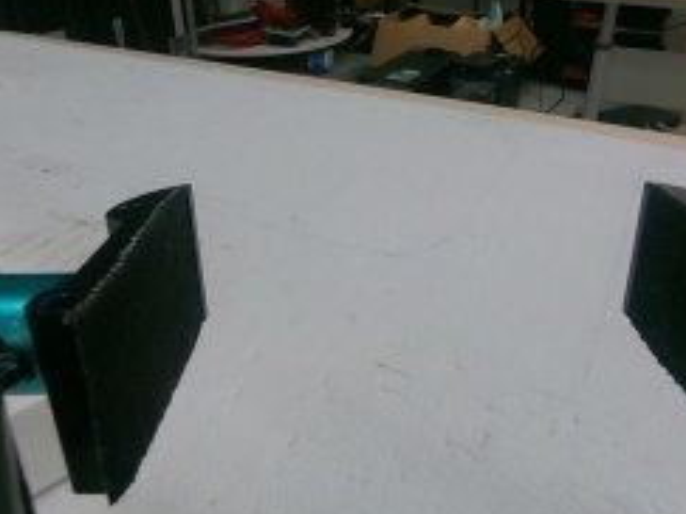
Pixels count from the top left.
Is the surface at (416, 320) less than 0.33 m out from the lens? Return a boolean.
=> true
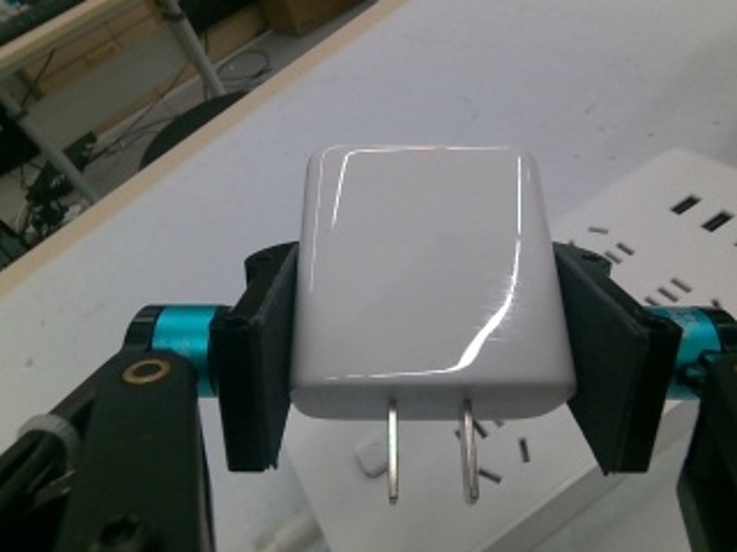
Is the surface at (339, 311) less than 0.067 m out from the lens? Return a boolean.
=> false
